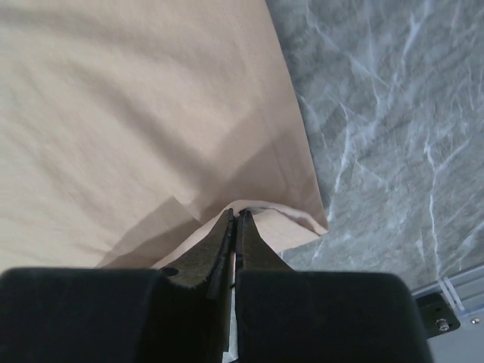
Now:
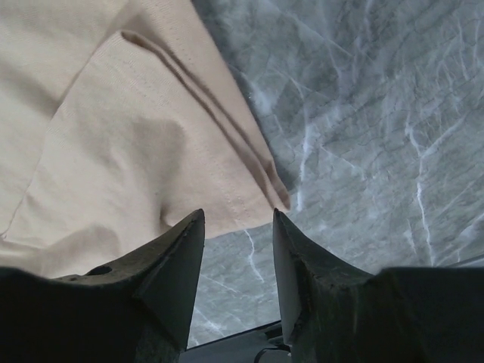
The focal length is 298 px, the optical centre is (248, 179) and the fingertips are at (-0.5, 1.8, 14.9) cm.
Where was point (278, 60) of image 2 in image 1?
[332, 88]
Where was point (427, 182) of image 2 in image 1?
[438, 194]
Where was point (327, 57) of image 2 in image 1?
[371, 87]
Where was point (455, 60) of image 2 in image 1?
[465, 94]
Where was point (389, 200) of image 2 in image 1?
[406, 210]
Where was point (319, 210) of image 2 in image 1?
[346, 220]
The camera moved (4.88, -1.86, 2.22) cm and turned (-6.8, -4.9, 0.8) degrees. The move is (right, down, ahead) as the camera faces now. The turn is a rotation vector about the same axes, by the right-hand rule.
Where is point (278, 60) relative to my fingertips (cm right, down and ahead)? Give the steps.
Same point in image 1: (332, 88)
Lens distortion: small
With the camera's turn undone = (332, 88) rotated by (6.8, 4.9, -0.8) degrees = (363, 43)
Disparity in x = 363 − 278 = 85 px
Pixels from centre = 363 − 248 = 115 px
Depth = (focal length × move right − pixels from centre × move ahead) / disparity = (298 × 4.88 − 115 × 2.22) / 85 = (1454.24 − 255.3) / 85 = 1198.94 / 85 = 14.1 cm
Right of the camera = (x − centre x) × depth / focal length = (278 − 248) × 14.1 / 298 = 1.4 cm
Down from the camera = (y − centre y) × depth / focal length = (60 − 179) × 14.1 / 298 = -5.6 cm
Offset = (right, down, depth) − fingertips = (1.4, -5.6, 14.1) − (-0.5, 1.8, 14.9) = (1.9, -7.4, -0.8) cm
If I closed now, would that point be between the fingertips? no
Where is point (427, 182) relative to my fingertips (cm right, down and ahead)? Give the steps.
Same point in image 1: (438, 194)
Lens distortion: small
With the camera's turn undone = (438, 194) rotated by (6.8, 4.9, -0.8) degrees = (476, 155)
Disparity in x = 476 − 427 = 49 px
Pixels from centre = 476 − 248 = 228 px
Depth = (focal length × move right − pixels from centre × move ahead) / disparity = (298 × 4.88 − 228 × 2.22) / 49 = (1454.24 − 506.16) / 49 = 948.08 / 49 = 19.3 cm
Right of the camera = (x − centre x) × depth / focal length = (427 − 248) × 19.3 / 298 = 11.6 cm
Down from the camera = (y − centre y) × depth / focal length = (182 − 179) × 19.3 / 298 = 0.2 cm
Offset = (right, down, depth) − fingertips = (11.6, 0.2, 19.3) − (-0.5, 1.8, 14.9) = (12.1, -1.6, 4.4) cm
If I closed now, would that point be between the fingertips? no
